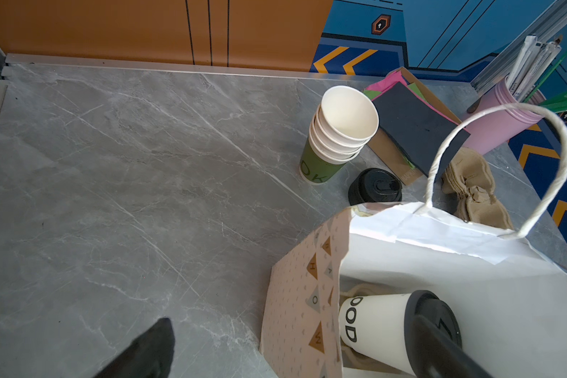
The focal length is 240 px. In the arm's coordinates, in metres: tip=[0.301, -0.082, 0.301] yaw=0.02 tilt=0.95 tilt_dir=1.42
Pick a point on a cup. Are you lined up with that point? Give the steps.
Cup: pixel (377, 319)
Going straight down, the gripper lands at: (241, 326)
Error right in the picture ≈ 0.151 m
Error up in the picture ≈ 0.007 m
Picture right, in the arm's axes = (cos(yaw), sin(yaw)) = (cos(0.02), sin(0.02)) = (1.000, 0.020)
Picture up, in the arm's axes = (-sin(yaw), cos(yaw)) = (-0.020, 1.000)
Move = error right × picture right + error up × picture up = 0.151 × (1.000, 0.020) + 0.007 × (-0.020, 1.000) = (0.151, 0.010) m
Target = tip + move = (0.301, -0.082) + (0.151, 0.010) = (0.452, -0.072) m
Distance to move = √(0.151² + 0.010²) = 0.151 m
Lined up (within 0.02 m)? 0.151 ≥ 0.02, so no
